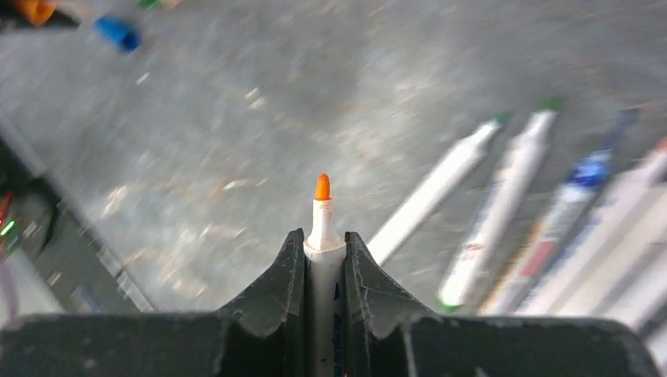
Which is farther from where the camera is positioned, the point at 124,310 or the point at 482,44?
the point at 124,310

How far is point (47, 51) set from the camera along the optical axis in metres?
0.353

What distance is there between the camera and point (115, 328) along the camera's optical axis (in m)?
0.034

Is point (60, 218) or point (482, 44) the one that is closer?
point (482, 44)

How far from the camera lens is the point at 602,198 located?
169 mm

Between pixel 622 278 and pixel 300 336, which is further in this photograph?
pixel 622 278

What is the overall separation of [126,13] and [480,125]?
0.866ft

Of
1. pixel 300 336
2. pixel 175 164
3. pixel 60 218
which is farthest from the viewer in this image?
pixel 60 218

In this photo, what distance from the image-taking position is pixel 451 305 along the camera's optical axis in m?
0.204

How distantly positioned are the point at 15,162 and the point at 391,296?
0.465 metres

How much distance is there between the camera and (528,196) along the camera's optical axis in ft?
0.601

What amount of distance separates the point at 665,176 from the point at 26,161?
0.506m

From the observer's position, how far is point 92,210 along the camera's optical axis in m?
0.359

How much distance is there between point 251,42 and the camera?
0.801ft

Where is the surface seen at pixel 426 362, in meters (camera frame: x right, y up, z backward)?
(0.008, -0.015, -0.034)

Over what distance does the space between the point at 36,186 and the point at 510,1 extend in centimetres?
43.5

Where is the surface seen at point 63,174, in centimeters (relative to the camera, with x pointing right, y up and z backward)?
(-25.3, 1.3, -37.3)

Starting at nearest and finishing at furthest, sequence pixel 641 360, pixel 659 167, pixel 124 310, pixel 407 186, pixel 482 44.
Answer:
pixel 641 360 < pixel 659 167 < pixel 482 44 < pixel 407 186 < pixel 124 310

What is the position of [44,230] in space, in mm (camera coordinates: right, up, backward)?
(-287, -42, -394)

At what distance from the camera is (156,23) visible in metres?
0.281

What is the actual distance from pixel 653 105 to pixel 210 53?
0.237 metres

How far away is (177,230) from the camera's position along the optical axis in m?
0.306

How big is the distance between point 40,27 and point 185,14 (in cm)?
8.4
